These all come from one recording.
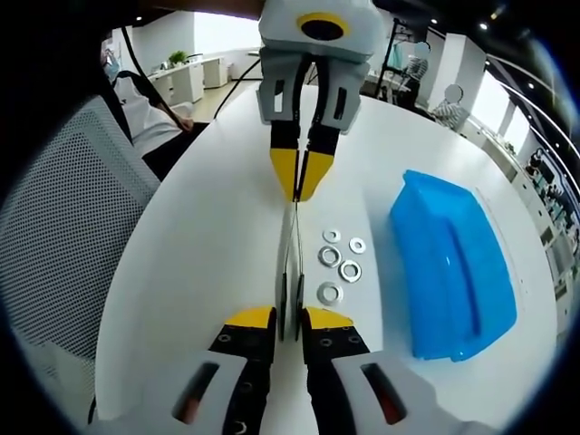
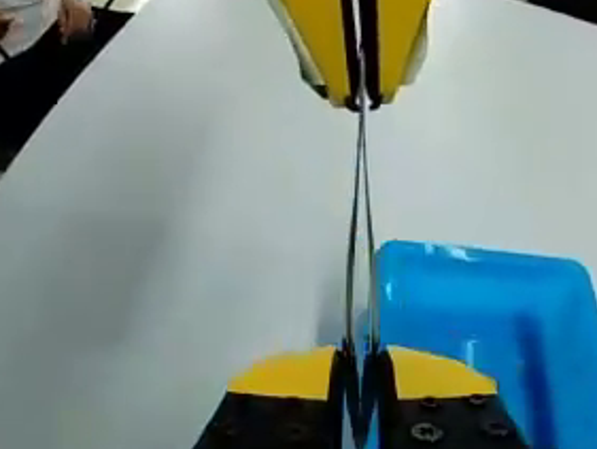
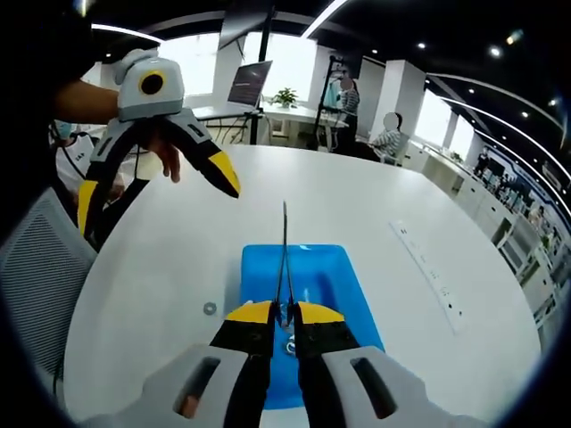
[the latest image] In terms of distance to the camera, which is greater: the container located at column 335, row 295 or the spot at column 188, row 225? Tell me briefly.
The spot at column 188, row 225.
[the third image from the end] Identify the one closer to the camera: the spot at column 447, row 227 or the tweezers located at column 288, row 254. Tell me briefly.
Closer: the tweezers located at column 288, row 254
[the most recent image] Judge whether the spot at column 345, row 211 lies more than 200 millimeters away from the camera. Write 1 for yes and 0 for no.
1
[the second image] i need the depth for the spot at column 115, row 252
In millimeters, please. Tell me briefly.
258 millimeters.
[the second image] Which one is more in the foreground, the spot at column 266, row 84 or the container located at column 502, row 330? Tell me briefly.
The nearer one is the container located at column 502, row 330.
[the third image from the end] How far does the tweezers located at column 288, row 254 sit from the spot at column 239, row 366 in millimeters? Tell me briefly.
It's about 107 millimeters.
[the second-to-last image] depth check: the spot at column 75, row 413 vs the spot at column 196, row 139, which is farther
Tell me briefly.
The spot at column 196, row 139 lies farther out.
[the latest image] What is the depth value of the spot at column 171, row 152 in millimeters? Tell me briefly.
Depth: 194 millimeters.
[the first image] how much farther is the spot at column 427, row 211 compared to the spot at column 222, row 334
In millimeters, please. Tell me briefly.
54 millimeters farther.
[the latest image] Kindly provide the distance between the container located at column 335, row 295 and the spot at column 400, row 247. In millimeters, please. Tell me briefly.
My estimate is 200 millimeters.
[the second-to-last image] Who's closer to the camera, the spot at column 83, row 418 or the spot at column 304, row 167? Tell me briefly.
The spot at column 83, row 418 is closest.
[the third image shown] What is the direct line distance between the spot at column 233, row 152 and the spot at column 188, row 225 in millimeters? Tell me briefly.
The distance is about 376 millimeters.
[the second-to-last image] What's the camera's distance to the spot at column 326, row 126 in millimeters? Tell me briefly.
Looks like 350 millimeters.
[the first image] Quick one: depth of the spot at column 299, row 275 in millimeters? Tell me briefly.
About 141 millimeters from the camera.
